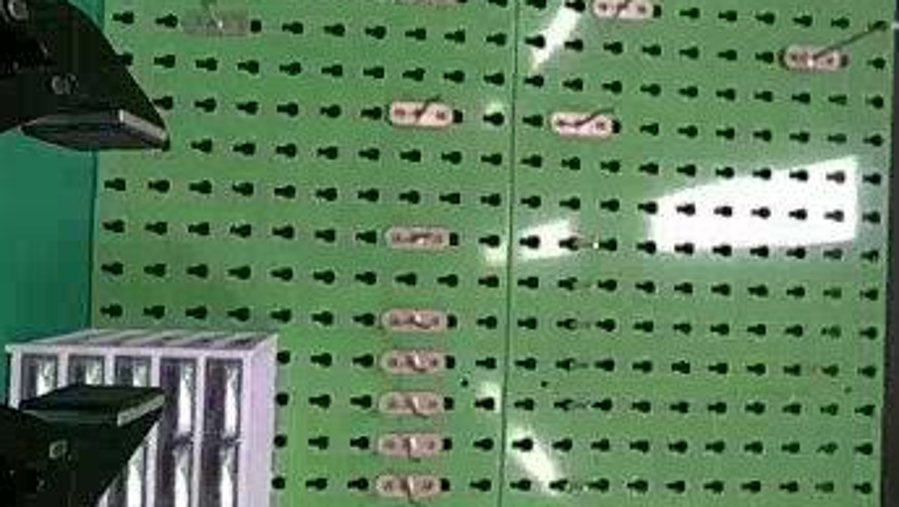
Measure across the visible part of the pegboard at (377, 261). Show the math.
True span ≈ 97.6 cm
Edges: (98, 261), (884, 261)
Span in pixels = 884 - 98 = 786 px
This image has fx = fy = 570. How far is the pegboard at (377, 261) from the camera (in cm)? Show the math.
Depth = focal length × true span / span in pixels = 570 × 97.6 / 786 = 70.8 cm
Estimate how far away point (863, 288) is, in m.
0.714
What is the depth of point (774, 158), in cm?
70.9
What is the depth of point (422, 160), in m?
0.700
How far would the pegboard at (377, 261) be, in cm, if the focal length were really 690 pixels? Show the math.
Depth = focal length × true span / span in pixels = 690 × 97.6 / 786 = 85.7 cm
